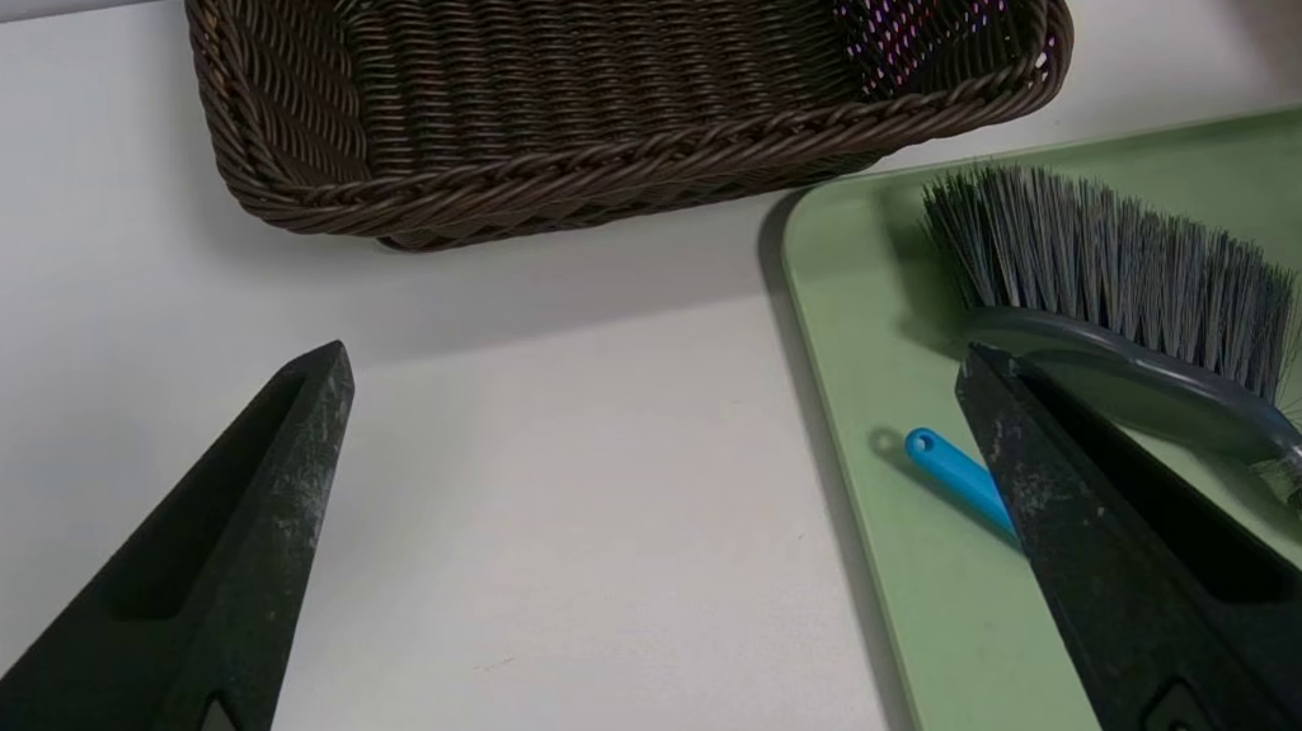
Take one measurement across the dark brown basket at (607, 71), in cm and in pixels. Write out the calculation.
Actual span: about 29.0 cm
Edge pixels: (200, 92), (1057, 92)
Apparent span = 1057 - 200 = 857 px
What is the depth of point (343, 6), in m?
0.38
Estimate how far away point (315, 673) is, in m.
0.31
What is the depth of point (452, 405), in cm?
34.5
